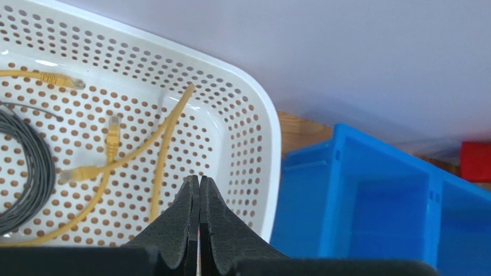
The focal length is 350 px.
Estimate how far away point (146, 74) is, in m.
0.38
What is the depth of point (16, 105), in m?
0.35
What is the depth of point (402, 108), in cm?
40.6
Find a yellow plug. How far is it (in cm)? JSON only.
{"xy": [61, 80], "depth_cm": 36.4}
